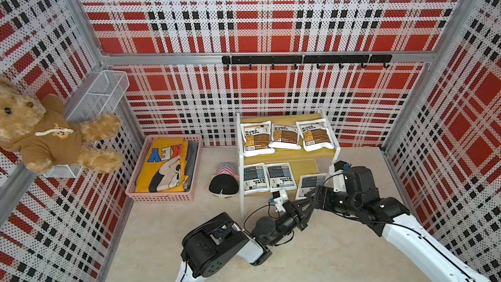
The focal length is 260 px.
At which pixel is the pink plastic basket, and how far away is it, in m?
(164, 169), 1.063 m
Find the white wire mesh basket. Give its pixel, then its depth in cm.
(104, 94), 79.3 cm
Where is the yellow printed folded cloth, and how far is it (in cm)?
(163, 168), 106.3 cm
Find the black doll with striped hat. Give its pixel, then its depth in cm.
(224, 185), 99.9 cm
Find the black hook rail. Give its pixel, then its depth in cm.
(316, 59), 92.8 cm
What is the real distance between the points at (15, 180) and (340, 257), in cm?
94.7
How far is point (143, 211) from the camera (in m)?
1.026
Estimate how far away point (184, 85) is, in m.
1.025
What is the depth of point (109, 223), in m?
0.984
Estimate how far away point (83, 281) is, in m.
0.834
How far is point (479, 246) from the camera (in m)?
0.767
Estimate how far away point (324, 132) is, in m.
0.786
